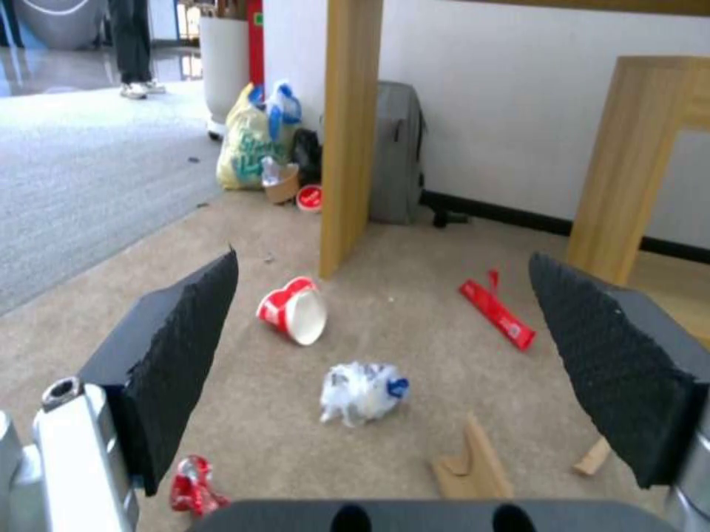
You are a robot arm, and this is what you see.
The depth at the cup @ <293, 312> is 29 inches.
The cup @ <293, 312> and pixel <673, 189> sit about 52 inches from each other.
Of pixel <288, 342> and pixel <253, 425>, the more remote from the camera is pixel <288, 342>.
Of pixel <673, 189> and pixel <464, 383>, nearest the camera position is pixel <464, 383>.
Pixel <425, 118> is at a depth of 55 inches.
Looking through the camera, pixel <428, 461> is about 23 inches away.
The distance from the camera to pixel <503, 133> is 52 inches.
